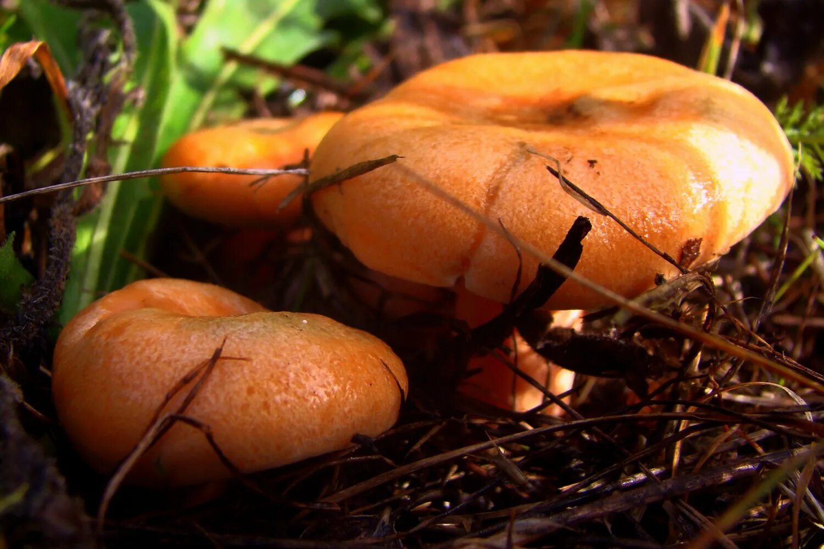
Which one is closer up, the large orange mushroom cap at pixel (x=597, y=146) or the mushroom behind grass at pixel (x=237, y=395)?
The mushroom behind grass
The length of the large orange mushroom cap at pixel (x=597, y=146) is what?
7.8 cm
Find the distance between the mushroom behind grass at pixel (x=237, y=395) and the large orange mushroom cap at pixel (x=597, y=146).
7.0 cm
